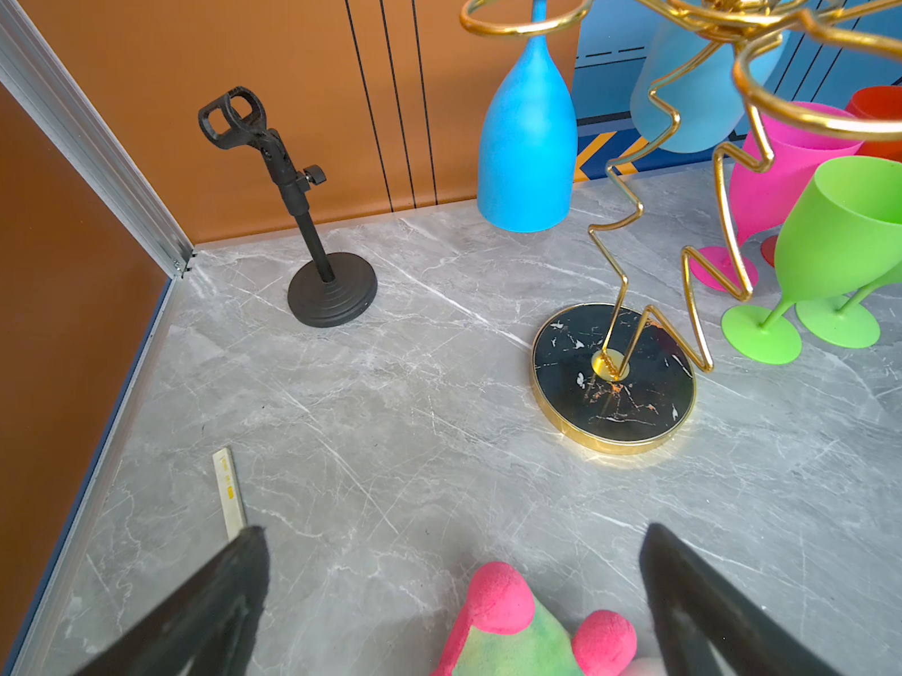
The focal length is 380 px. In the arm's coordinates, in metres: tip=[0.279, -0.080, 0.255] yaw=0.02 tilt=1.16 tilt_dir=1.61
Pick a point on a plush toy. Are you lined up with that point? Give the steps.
Plush toy: at (509, 639)
Where the gripper would land if lowered vertically: (469, 623)
Offset right in the picture ≈ 0.023 m
Offset up in the picture ≈ -0.007 m
Picture right, in the arm's axes = (cos(yaw), sin(yaw)) = (cos(0.02), sin(0.02)) = (1.000, 0.020)
Picture up, in the arm's axes = (-sin(yaw), cos(yaw)) = (-0.020, 1.000)
Move = offset right × picture right + offset up × picture up = 0.023 × (1.000, 0.020) + (-0.007) × (-0.020, 1.000) = (0.023, -0.007) m
Target = tip + move = (0.279, -0.080) + (0.023, -0.007) = (0.302, -0.087) m
Distance to move = √(0.023² + (-0.007)²) = 0.024 m
Lined up (within 0.02 m)? 0.024 ≥ 0.02, so no
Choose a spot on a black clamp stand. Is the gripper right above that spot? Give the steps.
Black clamp stand: at (334, 284)
Where the gripper would land if lowered vertically: (469, 623)
Offset right in the picture ≈ -0.156 m
Offset up in the picture ≈ 0.323 m
Picture right, in the arm's axes = (cos(yaw), sin(yaw)) = (cos(0.02), sin(0.02)) = (1.000, 0.020)
Picture up, in the arm's axes = (-sin(yaw), cos(yaw)) = (-0.020, 1.000)
Move = offset right × picture right + offset up × picture up = -0.156 × (1.000, 0.020) + 0.323 × (-0.020, 1.000) = (-0.162, 0.320) m
Target = tip + move = (0.279, -0.080) + (-0.162, 0.320) = (0.117, 0.240) m
Distance to move = √((-0.162)² + 0.320²) = 0.359 m
Lined up (within 0.02 m)? 0.359 ≥ 0.02, so no
